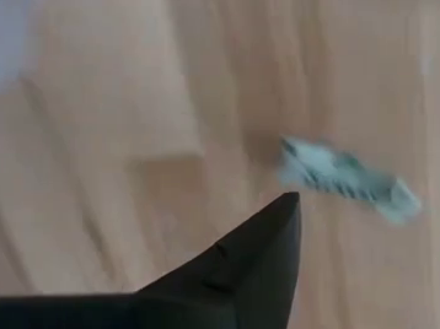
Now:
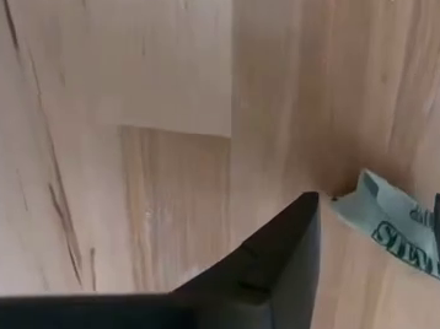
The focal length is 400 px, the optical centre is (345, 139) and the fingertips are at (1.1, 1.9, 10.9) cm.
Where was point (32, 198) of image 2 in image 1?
[70, 221]
